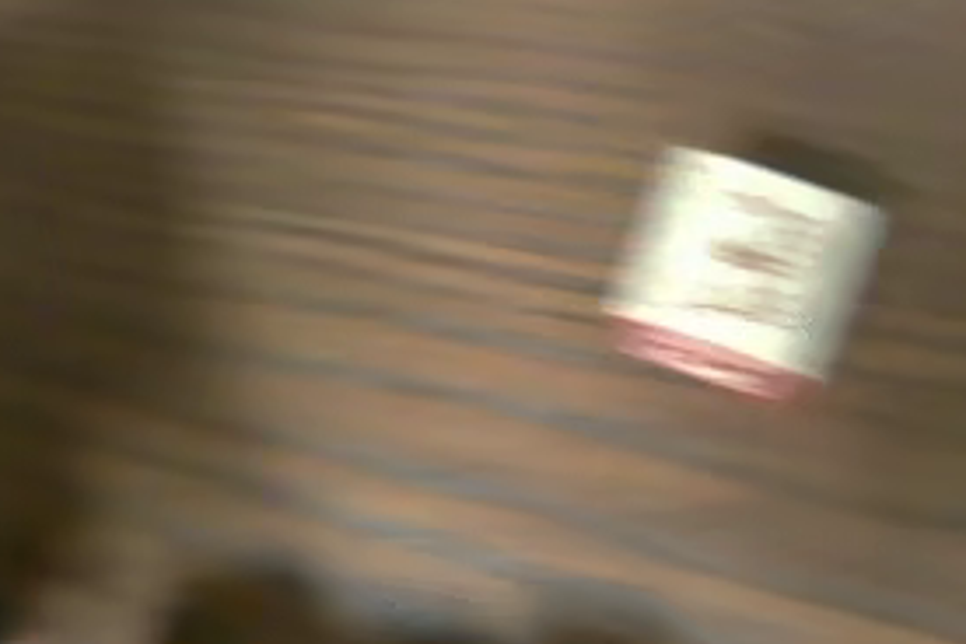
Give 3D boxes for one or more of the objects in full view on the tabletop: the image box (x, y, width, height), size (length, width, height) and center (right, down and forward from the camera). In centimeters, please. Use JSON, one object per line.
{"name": "white block", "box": [606, 147, 280, 252], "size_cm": [4.4, 4.1, 3.1], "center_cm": [4.6, -0.7, 20.0]}

